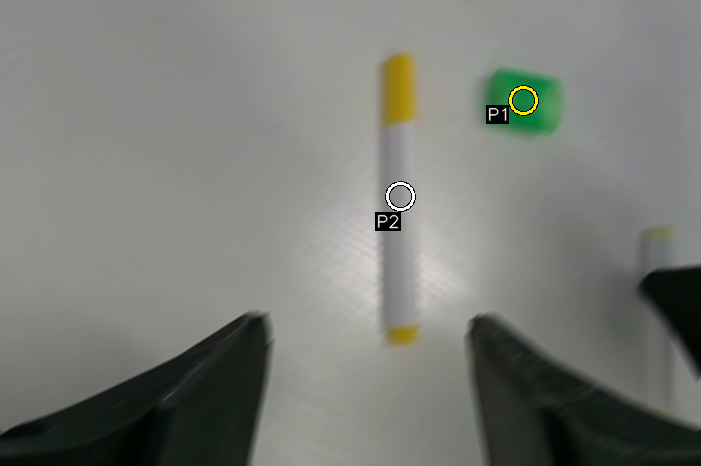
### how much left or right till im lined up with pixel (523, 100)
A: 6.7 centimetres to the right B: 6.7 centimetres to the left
A

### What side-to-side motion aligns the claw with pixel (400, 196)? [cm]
1.1 centimetres to the right

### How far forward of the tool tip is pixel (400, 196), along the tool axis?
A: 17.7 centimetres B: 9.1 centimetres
B

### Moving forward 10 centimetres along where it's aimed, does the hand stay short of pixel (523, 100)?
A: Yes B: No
A

